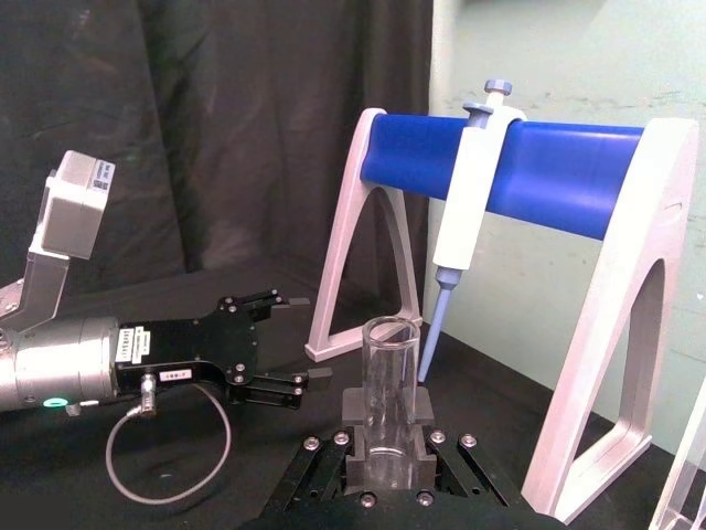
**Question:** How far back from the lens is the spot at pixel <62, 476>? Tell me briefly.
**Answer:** It's about 347 mm away.

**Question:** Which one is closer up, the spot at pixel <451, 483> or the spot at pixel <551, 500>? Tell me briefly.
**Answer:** The closer one is the spot at pixel <451, 483>.

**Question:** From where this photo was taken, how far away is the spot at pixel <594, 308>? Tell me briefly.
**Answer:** Approximately 257 mm.

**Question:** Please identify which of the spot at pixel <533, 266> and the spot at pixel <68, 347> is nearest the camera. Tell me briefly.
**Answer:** The spot at pixel <68, 347> is closer.

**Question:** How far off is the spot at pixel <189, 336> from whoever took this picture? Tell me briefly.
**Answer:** Its depth is about 319 mm.

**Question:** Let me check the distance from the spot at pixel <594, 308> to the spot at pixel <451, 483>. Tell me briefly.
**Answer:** Somewhere around 177 mm.

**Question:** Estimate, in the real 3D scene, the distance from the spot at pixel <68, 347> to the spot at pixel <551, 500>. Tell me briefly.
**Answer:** Roughly 329 mm in a straight line.

